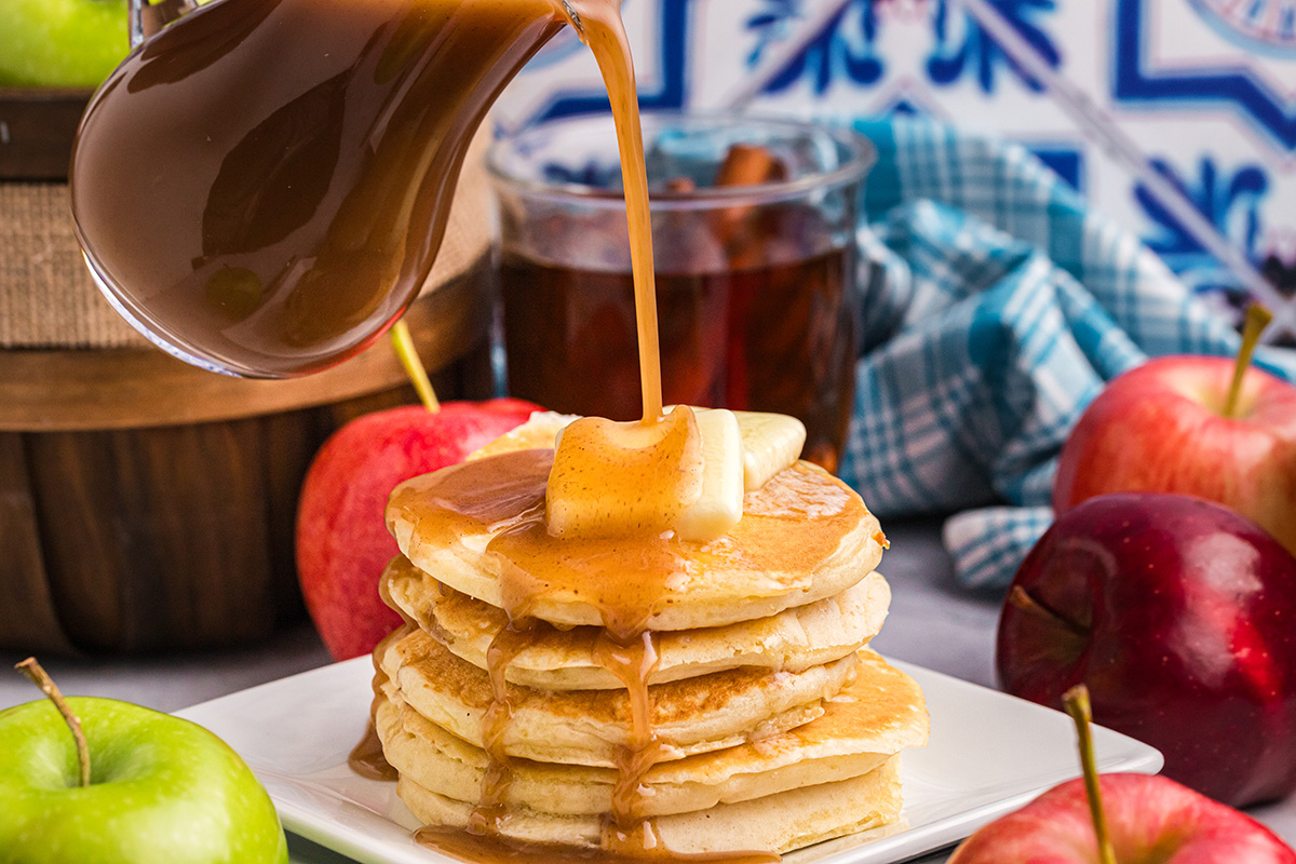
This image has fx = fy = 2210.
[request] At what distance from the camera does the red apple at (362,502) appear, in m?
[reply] 0.513
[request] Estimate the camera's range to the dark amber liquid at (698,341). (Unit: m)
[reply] 0.553
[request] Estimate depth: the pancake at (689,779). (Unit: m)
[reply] 0.393
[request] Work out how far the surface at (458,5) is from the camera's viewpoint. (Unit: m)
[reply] 0.407
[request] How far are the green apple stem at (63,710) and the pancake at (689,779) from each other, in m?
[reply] 0.109
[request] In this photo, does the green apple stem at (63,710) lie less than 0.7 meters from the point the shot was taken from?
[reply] yes
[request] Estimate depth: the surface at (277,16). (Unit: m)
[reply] 0.406
